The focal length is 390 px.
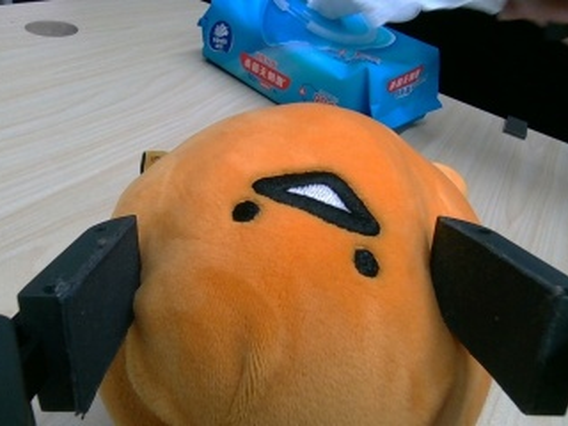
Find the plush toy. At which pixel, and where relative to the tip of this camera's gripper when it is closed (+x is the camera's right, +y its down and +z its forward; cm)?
(291,267), offset (0.1, 0.5, -3.4)

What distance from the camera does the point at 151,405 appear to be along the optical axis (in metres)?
0.078

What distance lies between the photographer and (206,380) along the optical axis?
0.072 meters

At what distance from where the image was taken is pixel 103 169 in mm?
223

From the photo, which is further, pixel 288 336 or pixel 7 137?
pixel 7 137

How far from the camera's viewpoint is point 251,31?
32.3cm

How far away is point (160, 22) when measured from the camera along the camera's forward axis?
44.0 centimetres

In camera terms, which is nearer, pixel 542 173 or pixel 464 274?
pixel 464 274

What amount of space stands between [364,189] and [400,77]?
233 millimetres

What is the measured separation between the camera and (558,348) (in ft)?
0.222

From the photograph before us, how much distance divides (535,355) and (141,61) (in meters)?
0.369

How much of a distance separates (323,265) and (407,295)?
0.020 m

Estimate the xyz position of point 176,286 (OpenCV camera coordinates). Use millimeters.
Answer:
(-22, 15, 78)

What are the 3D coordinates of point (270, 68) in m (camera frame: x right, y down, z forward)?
(-0.012, -0.120, 0.318)

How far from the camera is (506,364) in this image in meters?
0.074

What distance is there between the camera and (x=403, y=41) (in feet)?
1.083

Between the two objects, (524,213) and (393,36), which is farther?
(393,36)

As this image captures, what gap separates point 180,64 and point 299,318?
13.54 inches
